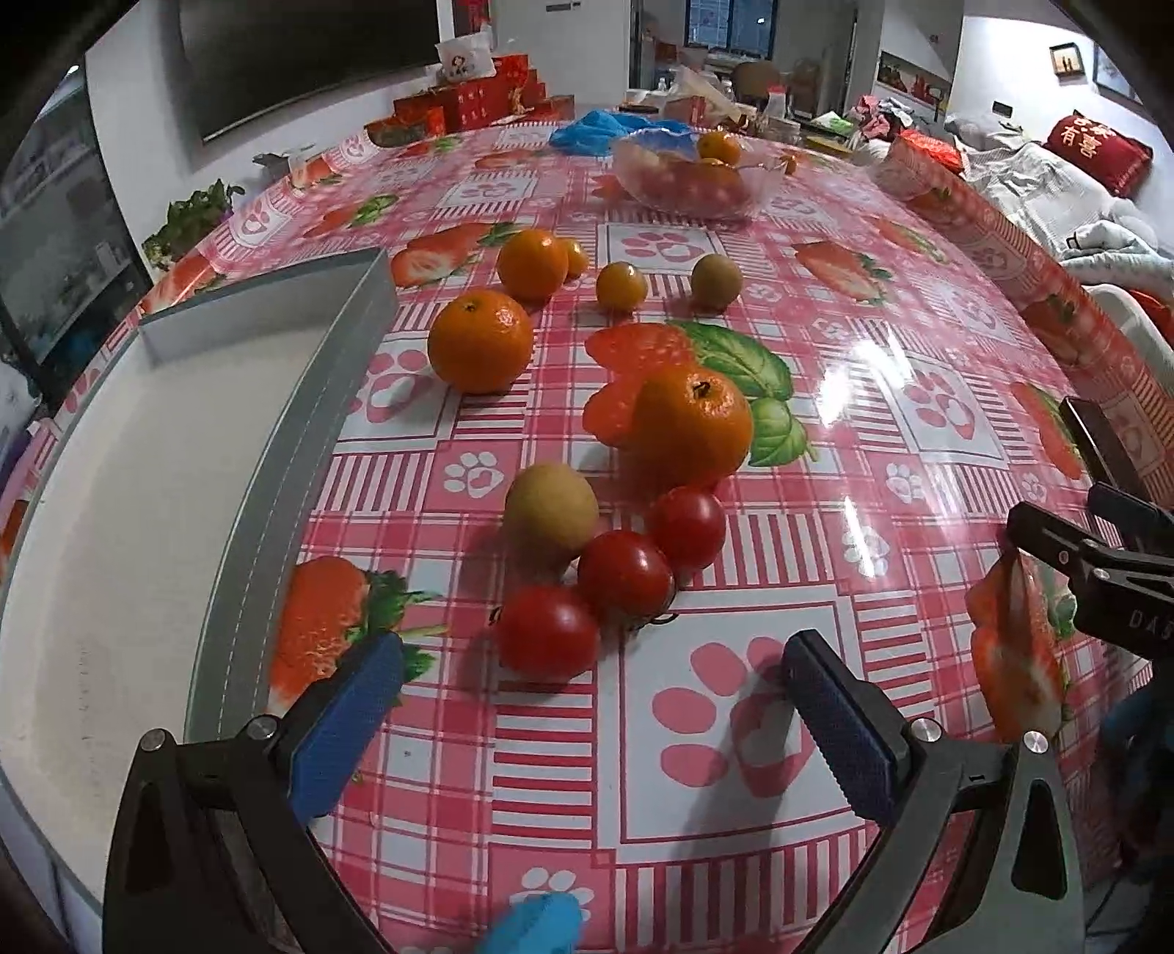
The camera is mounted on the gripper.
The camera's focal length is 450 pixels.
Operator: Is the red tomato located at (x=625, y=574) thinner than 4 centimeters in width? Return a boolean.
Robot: true
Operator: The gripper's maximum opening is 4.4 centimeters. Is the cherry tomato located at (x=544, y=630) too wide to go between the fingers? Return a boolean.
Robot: false
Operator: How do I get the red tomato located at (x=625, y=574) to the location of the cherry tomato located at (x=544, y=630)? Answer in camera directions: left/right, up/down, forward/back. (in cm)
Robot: 1.9 to the left, then 1.2 down, then 0.7 back
